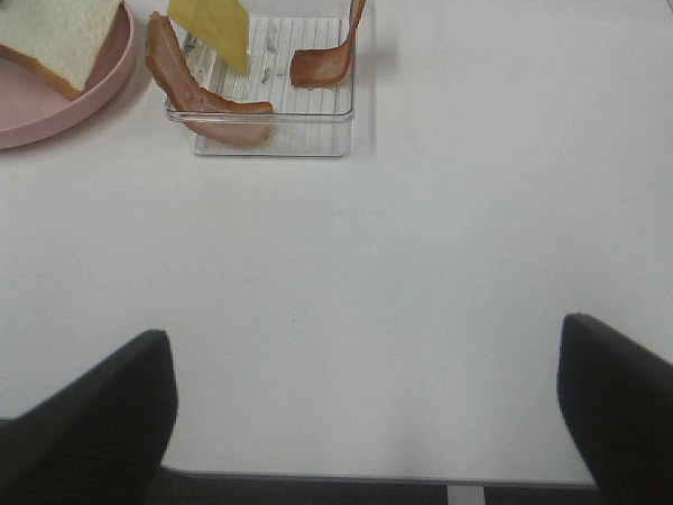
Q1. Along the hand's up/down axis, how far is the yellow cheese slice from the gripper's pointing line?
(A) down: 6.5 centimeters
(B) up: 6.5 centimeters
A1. B

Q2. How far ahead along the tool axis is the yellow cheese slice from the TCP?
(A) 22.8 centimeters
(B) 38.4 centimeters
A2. B

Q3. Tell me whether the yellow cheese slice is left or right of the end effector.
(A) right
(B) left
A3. B

